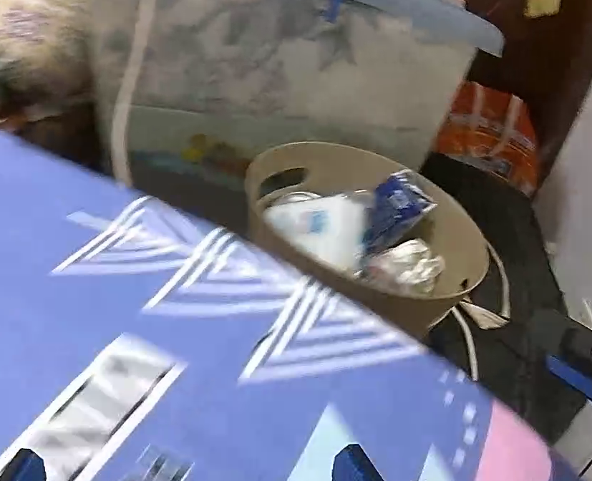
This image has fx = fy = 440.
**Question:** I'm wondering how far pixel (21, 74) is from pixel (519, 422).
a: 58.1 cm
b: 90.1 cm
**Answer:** a

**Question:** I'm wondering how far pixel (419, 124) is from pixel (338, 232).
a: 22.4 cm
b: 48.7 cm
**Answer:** a

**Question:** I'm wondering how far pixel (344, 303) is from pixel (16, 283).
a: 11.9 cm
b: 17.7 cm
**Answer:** b

